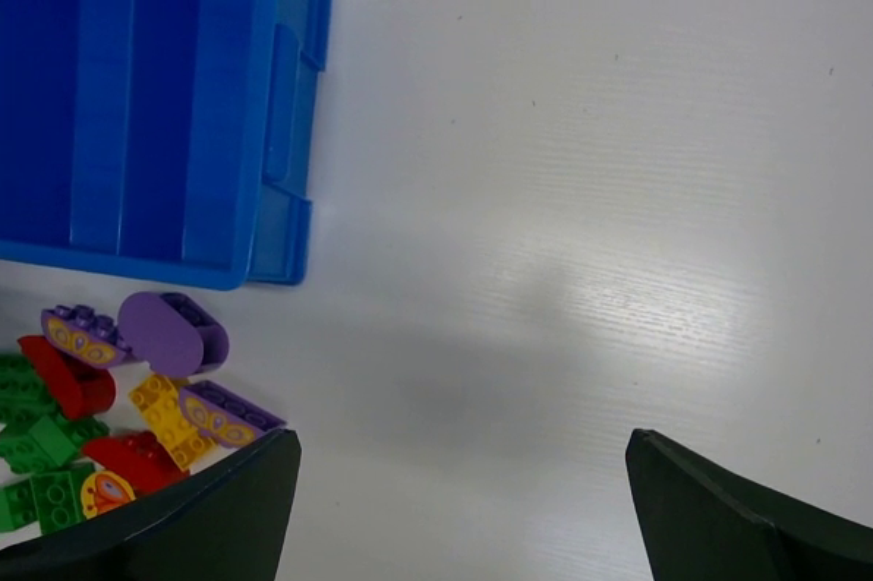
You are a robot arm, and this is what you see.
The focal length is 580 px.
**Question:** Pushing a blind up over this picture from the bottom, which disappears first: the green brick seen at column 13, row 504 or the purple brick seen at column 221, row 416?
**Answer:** the green brick

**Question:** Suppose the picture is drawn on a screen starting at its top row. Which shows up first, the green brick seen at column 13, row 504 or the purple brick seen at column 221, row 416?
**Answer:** the purple brick

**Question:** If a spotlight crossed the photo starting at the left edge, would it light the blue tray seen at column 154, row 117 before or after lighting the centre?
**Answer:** before

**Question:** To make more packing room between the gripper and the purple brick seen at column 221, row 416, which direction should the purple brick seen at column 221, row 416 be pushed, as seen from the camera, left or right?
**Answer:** left

